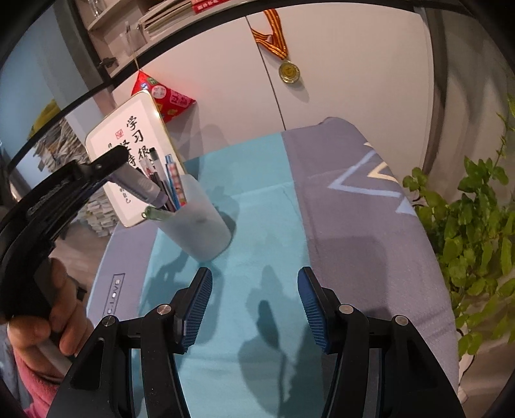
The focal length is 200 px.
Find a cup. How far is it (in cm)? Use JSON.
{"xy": [198, 226], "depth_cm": 21.7}
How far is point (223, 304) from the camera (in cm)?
21.3
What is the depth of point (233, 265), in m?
0.243
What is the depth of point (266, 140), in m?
0.415
